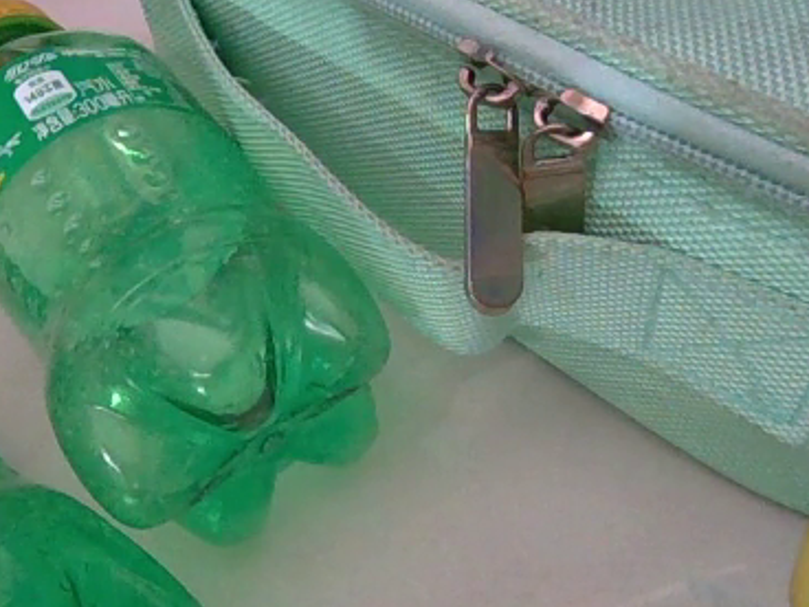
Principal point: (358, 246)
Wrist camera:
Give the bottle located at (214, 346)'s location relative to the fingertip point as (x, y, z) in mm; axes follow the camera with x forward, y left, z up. 47, 25, 17
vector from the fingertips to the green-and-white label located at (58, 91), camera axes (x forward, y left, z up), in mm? 81, 62, 65
